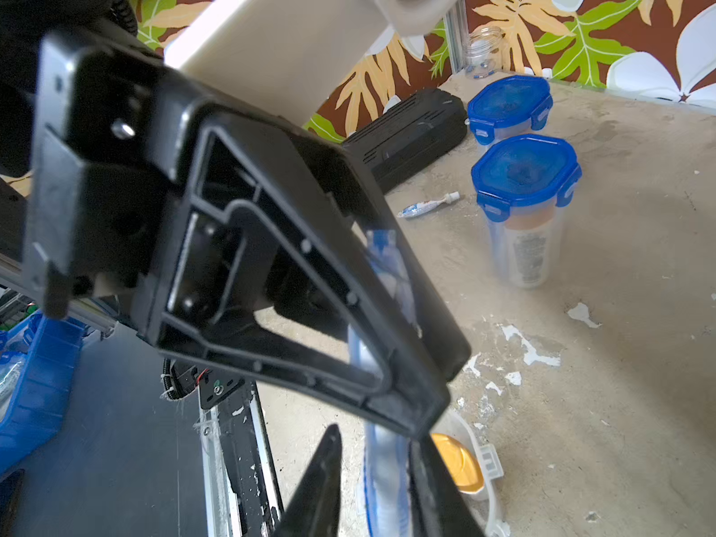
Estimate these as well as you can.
What distance separates the white bottle at (x=527, y=253) from the camera (metres)? Answer in JSON.
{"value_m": 0.305}
Which lies at the greater depth: the point at (x=50, y=429) or the point at (x=283, y=496)? Answer in JSON.
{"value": "point at (x=50, y=429)"}
whether the point at (x=228, y=395) is farther from the viewer than the point at (x=279, y=199)
Answer in JSON.
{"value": true}
